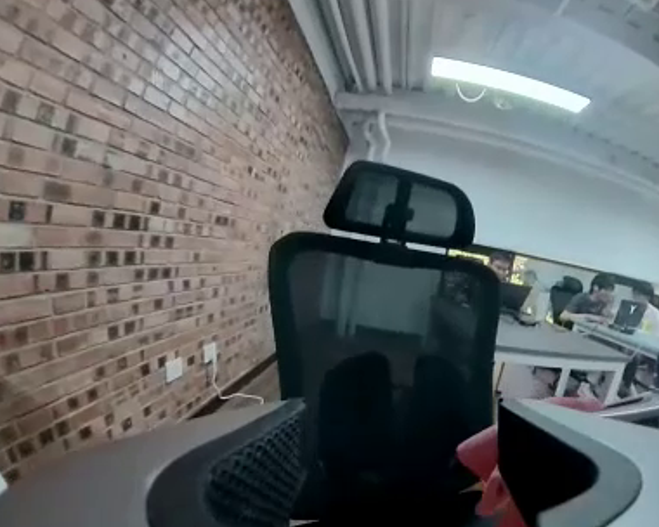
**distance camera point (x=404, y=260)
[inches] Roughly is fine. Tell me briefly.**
The camera is separated from point (x=404, y=260) by 21 in.

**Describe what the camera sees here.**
A black office chair with a headrest stands in the middle of the view, with the dark gripper parts at the bottom edge. A patterned wall runs along the left side, and a long light hangs from the ceiling. In the background on the right, a few people sit at desks with laptops.

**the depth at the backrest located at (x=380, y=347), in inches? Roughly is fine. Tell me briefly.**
The backrest located at (x=380, y=347) has a depth from the camera of 18 in.

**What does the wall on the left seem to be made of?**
It seems to be made of brick, in brown tones with some darker patches.

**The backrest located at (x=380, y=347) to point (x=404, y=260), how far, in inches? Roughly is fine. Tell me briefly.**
As the crow flies, the backrest located at (x=380, y=347) to point (x=404, y=260) is 8 in.

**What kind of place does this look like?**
A shared office or workroom

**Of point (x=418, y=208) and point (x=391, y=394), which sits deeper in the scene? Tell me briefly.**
In this photo, of point (x=418, y=208) and point (x=391, y=394), the more distant one is point (x=418, y=208).

